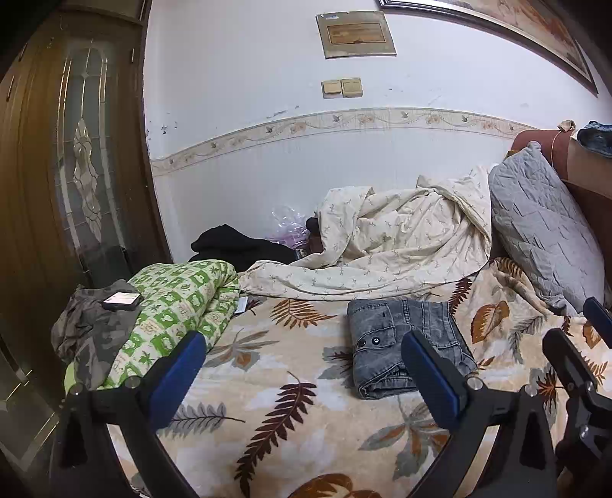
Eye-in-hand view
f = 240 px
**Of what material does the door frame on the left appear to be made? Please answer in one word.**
Wood

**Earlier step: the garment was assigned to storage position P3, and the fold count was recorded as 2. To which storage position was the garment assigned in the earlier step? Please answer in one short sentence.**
The garment was assigned to storage position P3.

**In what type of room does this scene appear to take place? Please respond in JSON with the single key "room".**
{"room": "bedroom"}

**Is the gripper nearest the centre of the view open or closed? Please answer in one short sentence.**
The gripper is open.

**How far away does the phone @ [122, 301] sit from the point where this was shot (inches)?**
13.8 inches.

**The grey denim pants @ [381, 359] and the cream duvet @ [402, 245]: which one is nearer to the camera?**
The grey denim pants.

